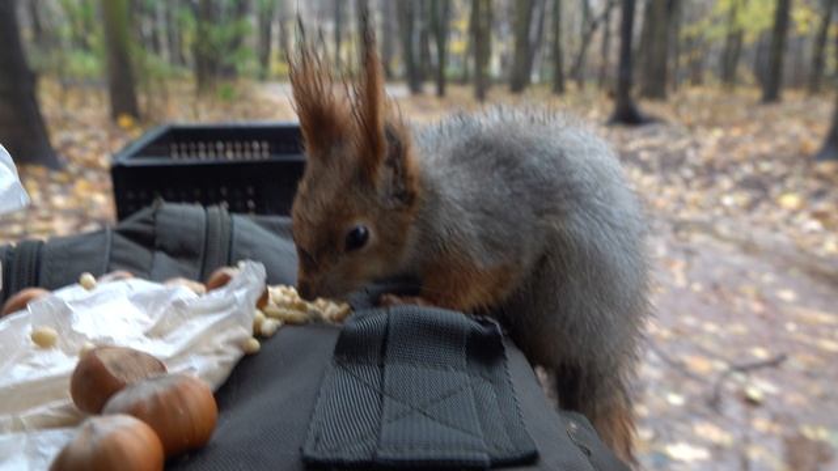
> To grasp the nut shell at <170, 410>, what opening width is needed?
The nut shell at <170, 410>: about 2.0 centimeters.
